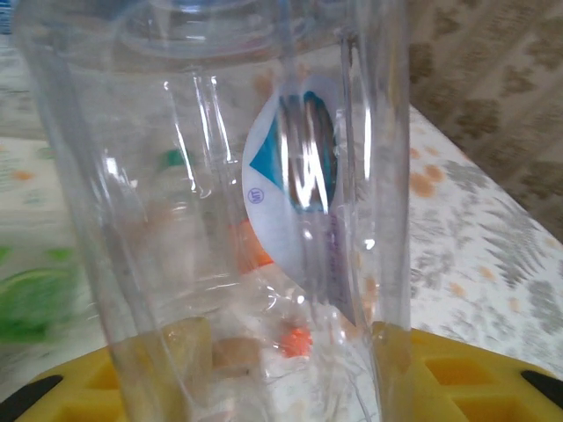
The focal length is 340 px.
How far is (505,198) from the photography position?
19.37 inches

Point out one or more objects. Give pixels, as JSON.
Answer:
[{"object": "white label", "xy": [290, 220]}, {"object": "clear bottle", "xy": [158, 176]}]

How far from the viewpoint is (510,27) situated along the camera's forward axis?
0.47m

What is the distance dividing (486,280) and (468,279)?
2.7 centimetres

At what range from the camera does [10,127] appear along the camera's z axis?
0.30 metres

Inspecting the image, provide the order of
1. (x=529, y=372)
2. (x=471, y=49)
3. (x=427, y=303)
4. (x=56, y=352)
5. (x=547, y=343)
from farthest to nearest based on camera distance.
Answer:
(x=471, y=49), (x=547, y=343), (x=427, y=303), (x=56, y=352), (x=529, y=372)

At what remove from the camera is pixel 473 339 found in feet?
1.12

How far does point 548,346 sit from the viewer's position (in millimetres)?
369

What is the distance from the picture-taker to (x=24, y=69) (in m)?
0.34

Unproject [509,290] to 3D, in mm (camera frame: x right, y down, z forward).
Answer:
(263, 92, 396)

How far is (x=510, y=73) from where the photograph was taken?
49.2cm

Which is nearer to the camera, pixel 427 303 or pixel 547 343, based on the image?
pixel 427 303

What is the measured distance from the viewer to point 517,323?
37.3 centimetres

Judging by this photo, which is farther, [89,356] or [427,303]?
[427,303]

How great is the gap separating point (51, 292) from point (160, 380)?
170 millimetres

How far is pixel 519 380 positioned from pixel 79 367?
0.08 m

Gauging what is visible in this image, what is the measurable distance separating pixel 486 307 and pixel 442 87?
372 millimetres

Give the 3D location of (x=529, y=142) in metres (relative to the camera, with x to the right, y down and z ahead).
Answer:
(0.370, -0.104, 0.513)
